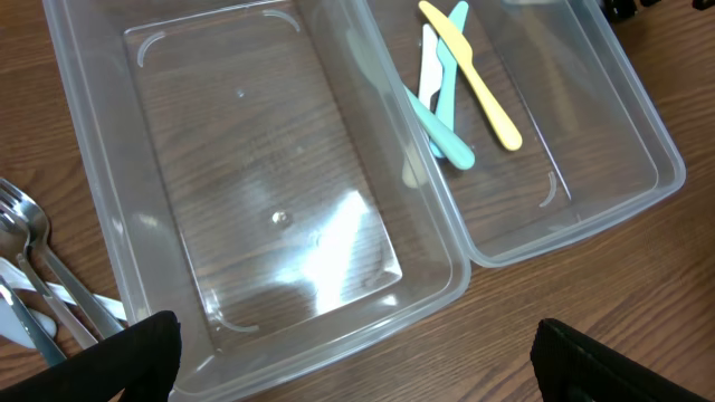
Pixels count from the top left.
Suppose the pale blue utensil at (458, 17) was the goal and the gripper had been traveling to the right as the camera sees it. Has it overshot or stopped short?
stopped short
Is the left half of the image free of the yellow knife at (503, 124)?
yes
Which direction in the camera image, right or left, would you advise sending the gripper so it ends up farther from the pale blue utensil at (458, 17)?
left
